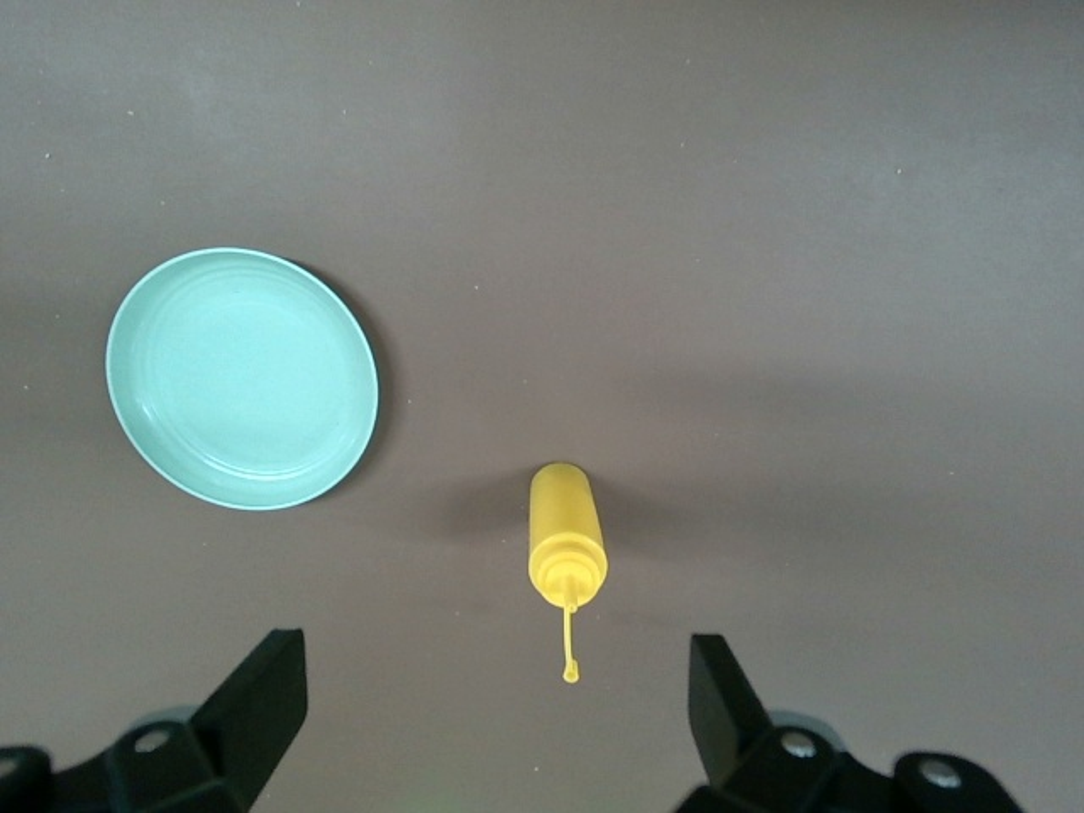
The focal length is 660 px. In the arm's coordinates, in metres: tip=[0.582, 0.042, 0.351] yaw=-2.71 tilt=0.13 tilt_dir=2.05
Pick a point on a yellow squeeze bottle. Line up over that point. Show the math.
Yellow squeeze bottle: at (566, 537)
Going straight down, the gripper lands at: (524, 377)
Error right in the image ≈ 0.026 m
Error up in the image ≈ -0.071 m
Image right, in the arm's axes = (cos(yaw), sin(yaw)) = (cos(-2.71), sin(-2.71)) = (-0.908, -0.418)
Image up, in the arm's axes = (-sin(yaw), cos(yaw)) = (0.418, -0.908)
Move = error right × image right + error up × image up = 0.026 × (-0.908, -0.418) + (-0.071) × (0.418, -0.908) = (-0.053, 0.054) m
Target = tip + move = (0.582, 0.042) + (-0.053, 0.054) = (0.529, 0.096) m
Length of the move = √((-0.053)² + 0.054²) = 0.076 m
Lined up before the move (within 0.02 m)? 0.076 ≥ 0.02, so no
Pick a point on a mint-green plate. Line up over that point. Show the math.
Mint-green plate: at (243, 378)
Going straight down, the gripper lands at: (524, 377)
Error right in the image ≈ -0.215 m
Error up in the image ≈ 0.003 m
Image right, in the arm's axes = (cos(yaw), sin(yaw)) = (cos(-2.71), sin(-2.71)) = (-0.908, -0.418)
Image up, in the arm's axes = (-sin(yaw), cos(yaw)) = (0.418, -0.908)
Move = error right × image right + error up × image up = -0.215 × (-0.908, -0.418) + 0.003 × (0.418, -0.908) = (0.196, 0.087) m
Target = tip + move = (0.582, 0.042) + (0.196, 0.087) = (0.778, 0.129) m
Length of the move = √(0.196² + 0.087²) = 0.214 m
Lined up before the move (within 0.02 m)? 0.214 ≥ 0.02, so no
